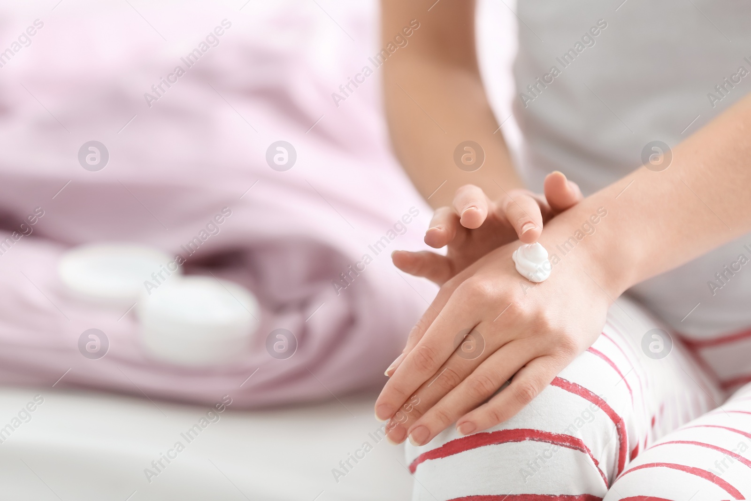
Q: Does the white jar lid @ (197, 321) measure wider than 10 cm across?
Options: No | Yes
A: No
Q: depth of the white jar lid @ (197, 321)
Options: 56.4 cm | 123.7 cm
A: 56.4 cm
